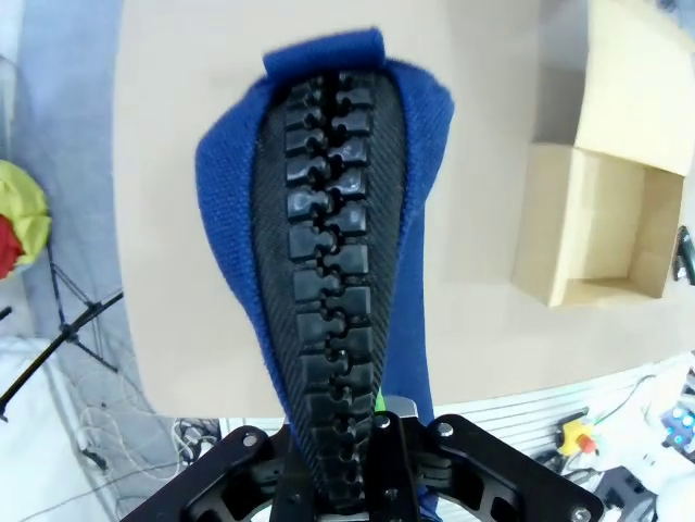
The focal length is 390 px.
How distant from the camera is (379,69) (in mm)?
80

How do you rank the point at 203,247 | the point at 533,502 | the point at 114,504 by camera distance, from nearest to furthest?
1. the point at 533,502
2. the point at 203,247
3. the point at 114,504

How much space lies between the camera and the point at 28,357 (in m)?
1.272

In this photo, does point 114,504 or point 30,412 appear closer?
point 30,412

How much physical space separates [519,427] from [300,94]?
0.883 metres

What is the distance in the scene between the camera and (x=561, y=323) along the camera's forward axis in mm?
526

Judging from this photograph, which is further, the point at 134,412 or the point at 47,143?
the point at 134,412

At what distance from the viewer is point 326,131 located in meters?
0.074

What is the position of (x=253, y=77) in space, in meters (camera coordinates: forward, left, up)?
(0.358, 0.095, 0.190)

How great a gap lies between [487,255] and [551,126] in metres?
0.184

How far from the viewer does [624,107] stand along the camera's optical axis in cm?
33.6

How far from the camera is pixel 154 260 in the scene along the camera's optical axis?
1.315 feet

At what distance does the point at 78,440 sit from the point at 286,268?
208.0 cm

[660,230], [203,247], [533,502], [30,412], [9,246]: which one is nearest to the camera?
[533,502]

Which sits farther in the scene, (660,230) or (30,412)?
(30,412)

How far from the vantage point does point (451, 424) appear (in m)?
0.104

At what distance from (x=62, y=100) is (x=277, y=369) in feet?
4.784

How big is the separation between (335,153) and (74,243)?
145.9 centimetres

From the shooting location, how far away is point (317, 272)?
7.3 cm

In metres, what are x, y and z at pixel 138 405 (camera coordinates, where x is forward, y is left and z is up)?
(1.468, 0.905, -0.597)

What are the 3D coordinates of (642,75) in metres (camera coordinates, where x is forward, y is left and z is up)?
(0.325, -0.341, 0.221)

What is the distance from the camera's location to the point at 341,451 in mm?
78

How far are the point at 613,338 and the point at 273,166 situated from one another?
0.691 meters
